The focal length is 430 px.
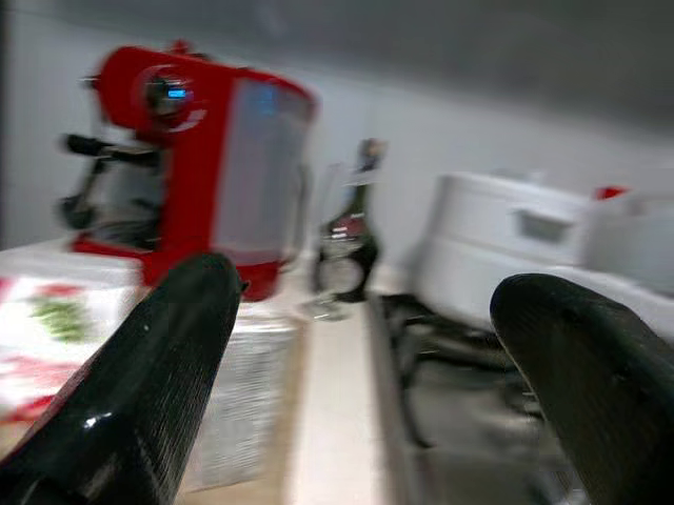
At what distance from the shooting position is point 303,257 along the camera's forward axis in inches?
27.67

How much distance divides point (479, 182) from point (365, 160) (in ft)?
0.596

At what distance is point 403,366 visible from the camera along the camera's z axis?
0.409 meters

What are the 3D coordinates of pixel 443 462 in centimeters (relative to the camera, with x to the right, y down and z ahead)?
(7.1, 14.0, 27.5)

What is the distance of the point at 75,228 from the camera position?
54.0 centimetres

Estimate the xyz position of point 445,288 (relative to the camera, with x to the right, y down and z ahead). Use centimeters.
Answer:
(12.8, 4.9, 49.3)

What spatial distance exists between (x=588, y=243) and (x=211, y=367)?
49.8 cm

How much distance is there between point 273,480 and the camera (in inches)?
9.61

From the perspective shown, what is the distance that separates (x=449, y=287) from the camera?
49.1 cm

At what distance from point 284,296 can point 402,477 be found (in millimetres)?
350

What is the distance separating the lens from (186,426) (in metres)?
0.071

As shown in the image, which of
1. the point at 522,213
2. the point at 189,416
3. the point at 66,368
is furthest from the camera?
the point at 522,213

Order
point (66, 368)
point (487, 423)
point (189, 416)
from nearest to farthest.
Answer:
point (189, 416) < point (66, 368) < point (487, 423)

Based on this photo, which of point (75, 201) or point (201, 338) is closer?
point (201, 338)

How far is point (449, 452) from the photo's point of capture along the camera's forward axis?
0.937 ft

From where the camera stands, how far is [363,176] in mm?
604

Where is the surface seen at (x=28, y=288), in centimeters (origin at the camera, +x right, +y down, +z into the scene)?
(-15.9, 2.2, 22.1)

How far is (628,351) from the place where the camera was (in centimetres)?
6.3

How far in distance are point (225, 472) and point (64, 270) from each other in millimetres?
141

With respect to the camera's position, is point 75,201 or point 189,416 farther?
point 75,201

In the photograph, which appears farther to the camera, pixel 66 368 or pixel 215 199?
pixel 215 199

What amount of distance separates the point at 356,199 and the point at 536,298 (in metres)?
0.518
